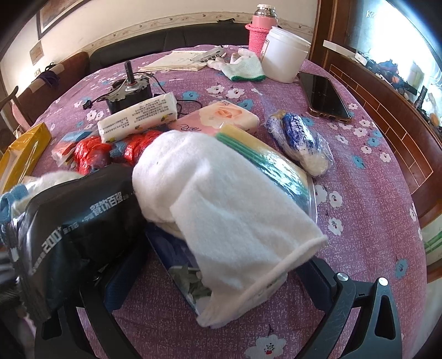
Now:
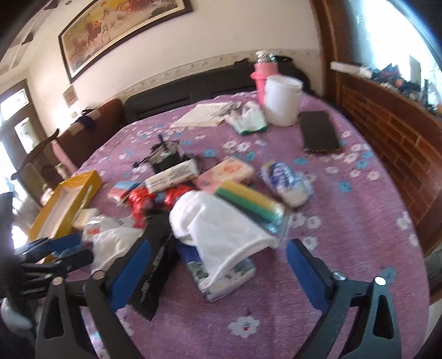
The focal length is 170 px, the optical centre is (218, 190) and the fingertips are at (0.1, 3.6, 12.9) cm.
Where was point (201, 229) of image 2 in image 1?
[202, 219]
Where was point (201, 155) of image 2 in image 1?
[178, 97]
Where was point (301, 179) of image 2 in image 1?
[324, 143]
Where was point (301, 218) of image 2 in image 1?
[322, 192]
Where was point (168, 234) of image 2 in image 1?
[129, 207]
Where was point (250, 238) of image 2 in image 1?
[299, 238]
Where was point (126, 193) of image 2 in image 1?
[72, 146]
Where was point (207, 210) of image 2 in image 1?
[211, 174]
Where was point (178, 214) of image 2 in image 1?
[149, 175]
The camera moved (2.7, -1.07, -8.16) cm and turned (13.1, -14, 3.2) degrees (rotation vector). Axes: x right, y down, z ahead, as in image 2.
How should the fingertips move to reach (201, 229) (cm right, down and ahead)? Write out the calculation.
Match in image 1: (202, 219)
Lens distortion: small
Corrected for the turn = (202, 219) rotated by (-13.1, 14, -3.2) degrees = (247, 262)
Disparity in x = 247 - 201 = 46 px
Pixels from centre = 247 - 218 = 29 px
Depth = (focal length * move right - pixels from centre * move ahead) / disparity = (170 * 2.7 - 29 * (-8.16)) / 46 = (459 - (-236.64)) / 46 = 695.64 / 46 = 15.1 cm
Right of the camera = (x - centre x) * depth / focal length = (201 - 218) * 15.1 / 170 = -1.5 cm
Down from the camera = (y - centre y) * depth / focal length = (229 - 190) * 15.1 / 170 = 3.5 cm
From the fingertips = (right, down, depth) - fingertips = (-1.5, 3.5, 15.1) - (0.1, 3.6, 12.9) = (-1.6, -0.1, 2.2) cm
Between the fingers? no
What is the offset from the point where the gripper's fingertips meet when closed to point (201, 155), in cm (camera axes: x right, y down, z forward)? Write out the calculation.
Match in image 1: (178, 97)
Lens distortion: too large to triangulate
Depth by eye: about 34.1 cm
Right of the camera: about -3.5 cm
Down from the camera: about -7.3 cm
From the fingertips = (right, down, depth) - fingertips = (-3.5, -7.3, 34.1) - (0.1, 3.6, 12.9) = (-3.6, -10.9, 21.2) cm
Between the fingers? no
